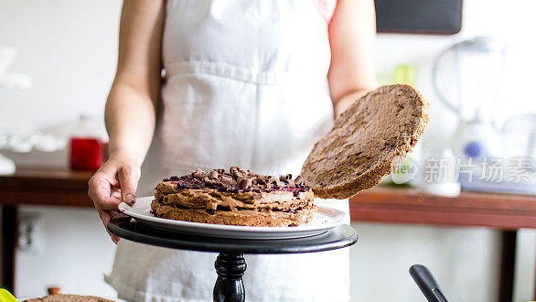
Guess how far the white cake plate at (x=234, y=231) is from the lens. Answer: 1.2 m
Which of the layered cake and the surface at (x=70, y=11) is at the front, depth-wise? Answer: the layered cake
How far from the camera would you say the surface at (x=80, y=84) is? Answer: 2.9 m
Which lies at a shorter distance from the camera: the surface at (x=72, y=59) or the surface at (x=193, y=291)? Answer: the surface at (x=193, y=291)
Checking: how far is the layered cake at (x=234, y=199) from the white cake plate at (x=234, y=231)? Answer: 0.1 m
